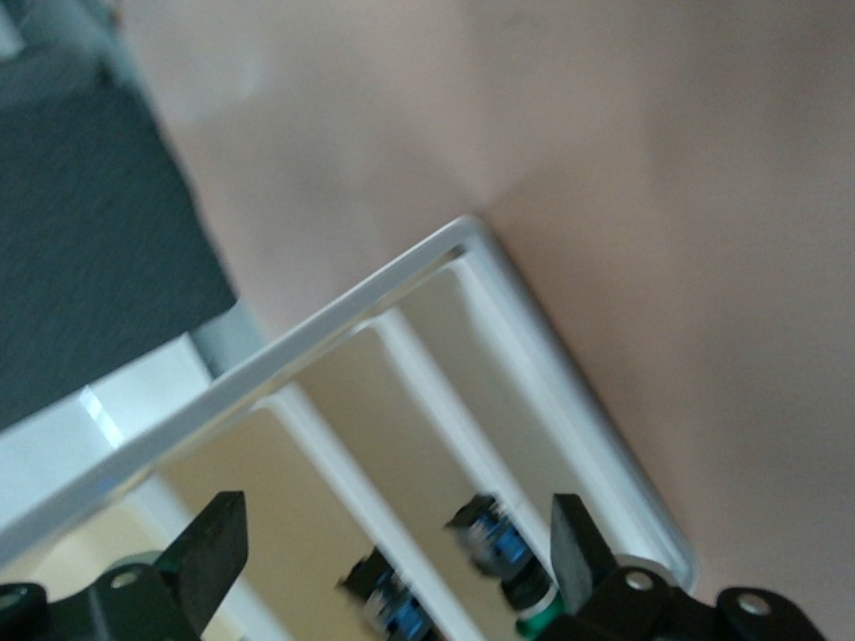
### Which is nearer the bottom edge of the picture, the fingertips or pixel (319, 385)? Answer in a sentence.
The fingertips are closer to the bottom edge than pixel (319, 385).

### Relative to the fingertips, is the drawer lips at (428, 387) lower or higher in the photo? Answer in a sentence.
In the photo, the drawer lips at (428, 387) appears higher than the fingertips.

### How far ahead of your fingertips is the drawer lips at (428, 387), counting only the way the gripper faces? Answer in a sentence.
The approach-axis offset between the TCP and the drawer lips at (428, 387) is 11.6 cm.

